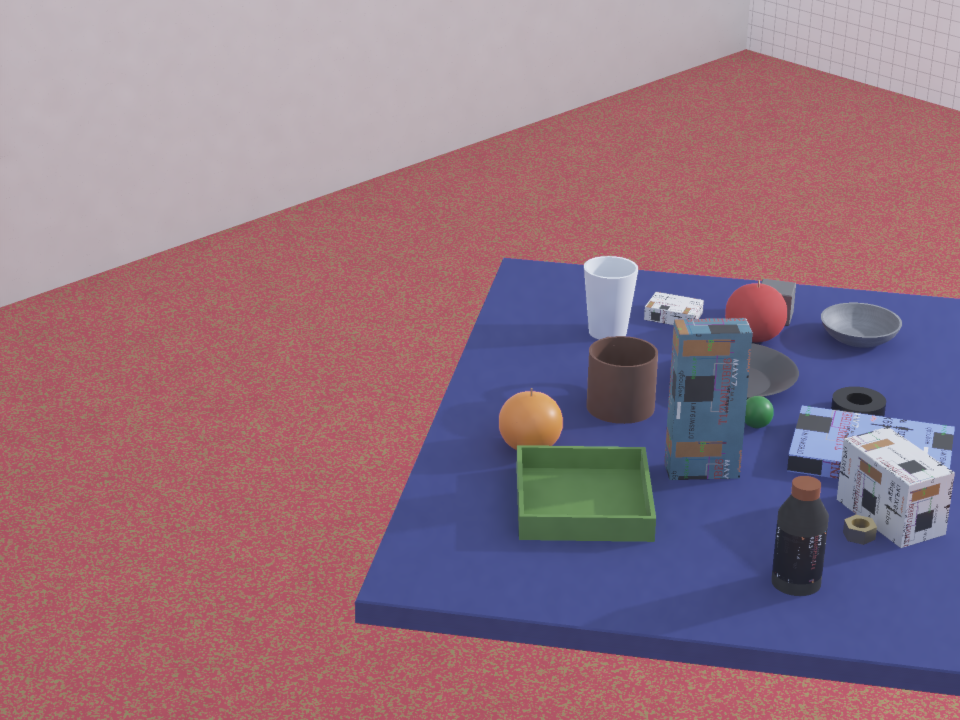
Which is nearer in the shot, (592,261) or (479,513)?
(479,513)

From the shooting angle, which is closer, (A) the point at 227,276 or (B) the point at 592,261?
(B) the point at 592,261

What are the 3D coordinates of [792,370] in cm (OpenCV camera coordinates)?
(40.1, 1.3, 251.6)

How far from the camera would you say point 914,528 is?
2.174m

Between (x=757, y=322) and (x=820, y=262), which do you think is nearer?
(x=757, y=322)

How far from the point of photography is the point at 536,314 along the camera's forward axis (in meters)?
2.696

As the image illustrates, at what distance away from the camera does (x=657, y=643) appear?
2.023 meters

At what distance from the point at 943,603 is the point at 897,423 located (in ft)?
1.165

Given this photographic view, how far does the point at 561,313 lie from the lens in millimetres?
2700

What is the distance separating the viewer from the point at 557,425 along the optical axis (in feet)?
7.638

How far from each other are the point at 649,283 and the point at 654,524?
688 mm

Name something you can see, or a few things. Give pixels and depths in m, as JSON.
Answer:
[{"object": "box", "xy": [672, 308], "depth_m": 2.671}, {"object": "nut", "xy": [859, 529], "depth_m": 2.179}]

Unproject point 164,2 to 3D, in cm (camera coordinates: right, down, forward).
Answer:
(-73.7, -83.5, 458.8)

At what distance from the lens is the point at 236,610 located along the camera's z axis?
345.9cm

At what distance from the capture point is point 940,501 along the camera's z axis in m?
2.176

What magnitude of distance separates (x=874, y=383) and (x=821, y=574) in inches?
19.67

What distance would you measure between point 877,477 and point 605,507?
1.006 ft

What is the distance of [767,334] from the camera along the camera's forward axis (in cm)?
259.8
